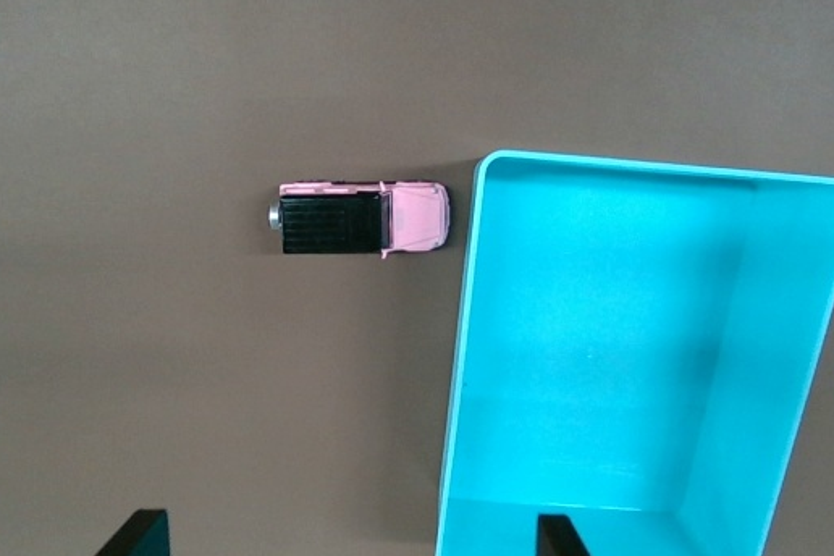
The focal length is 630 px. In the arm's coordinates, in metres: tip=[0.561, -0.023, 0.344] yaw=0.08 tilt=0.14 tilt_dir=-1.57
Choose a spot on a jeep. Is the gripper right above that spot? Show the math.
Jeep: at (361, 219)
Where the gripper would land: (386, 264)
Error right in the picture: about -0.017 m
Error up in the picture: about 0.041 m
Picture right, in the arm's axes = (cos(yaw), sin(yaw)) = (cos(0.08), sin(0.08)) = (0.997, 0.080)
Picture up, in the arm's axes = (-sin(yaw), cos(yaw)) = (-0.080, 0.997)
Move = error right * picture right + error up * picture up = -0.017 * (0.997, 0.080) + 0.041 * (-0.080, 0.997) = (-0.020, 0.040) m
New position = tip + move = (0.561, -0.023) + (-0.020, 0.040) = (0.541, 0.017) m
Distance to move = sqrt((-0.020)^2 + 0.040^2) = 0.045 m
Lined up (within 0.02 m)? 0.045 >= 0.02, so no
